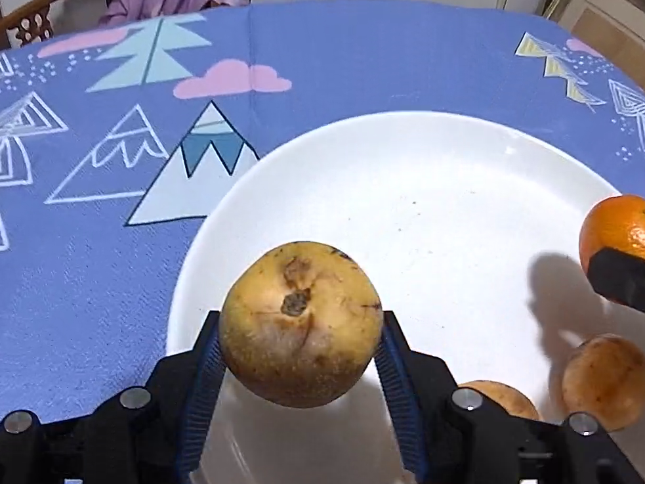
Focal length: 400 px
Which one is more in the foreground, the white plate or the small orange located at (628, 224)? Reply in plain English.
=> Of the white plate and the small orange located at (628, 224), the camera is closer to the small orange.
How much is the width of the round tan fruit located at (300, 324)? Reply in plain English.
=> The physical width of the round tan fruit located at (300, 324) comes out to 44 mm.
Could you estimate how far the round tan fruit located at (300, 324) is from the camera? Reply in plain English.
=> In this image, the depth of the round tan fruit located at (300, 324) is roughly 96 mm.
